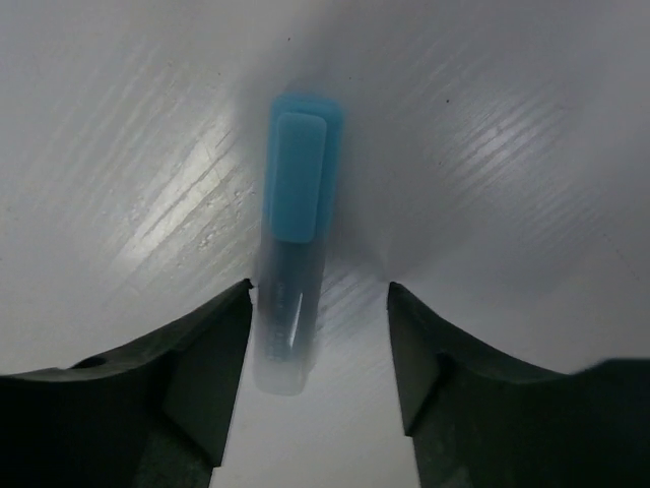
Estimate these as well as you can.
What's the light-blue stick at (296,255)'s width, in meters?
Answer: 0.022
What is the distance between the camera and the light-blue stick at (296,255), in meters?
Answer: 0.138
